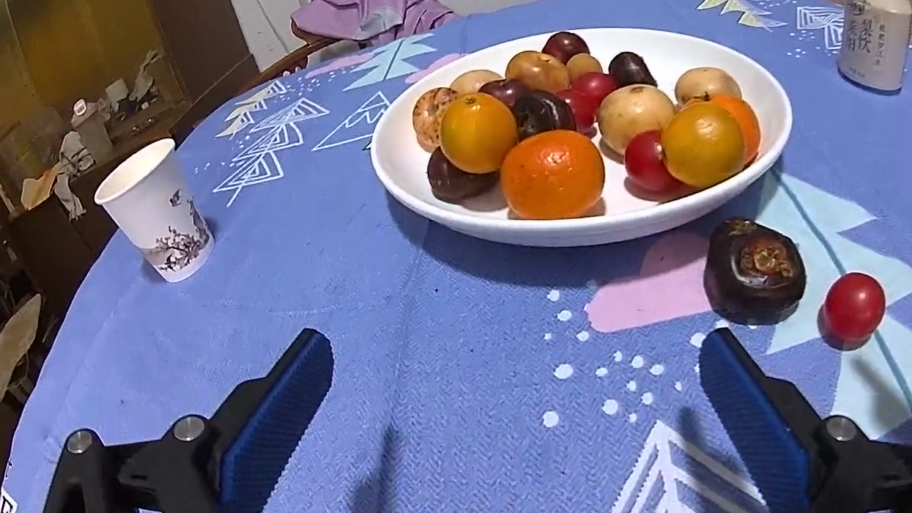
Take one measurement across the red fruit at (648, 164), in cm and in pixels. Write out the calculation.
Actual span ≈ 3.0 cm
Opposite edges: (635, 135), (661, 193)
Span in the image = √((661 − 635)² + (193 − 135)²) = 64 px
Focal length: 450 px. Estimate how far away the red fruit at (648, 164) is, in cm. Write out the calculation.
Distance from the camera = focal length × actual span ÷ span in the image = 450 × 3.0 ÷ 64 = 21.1 cm
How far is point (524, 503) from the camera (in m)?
0.127
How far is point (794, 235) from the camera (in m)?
0.191
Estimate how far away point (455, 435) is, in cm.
15.1
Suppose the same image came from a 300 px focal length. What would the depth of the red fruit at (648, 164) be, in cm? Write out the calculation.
Distance from the camera = focal length × actual span ÷ span in the image = 300 × 3.0 ÷ 64 = 14.1 cm
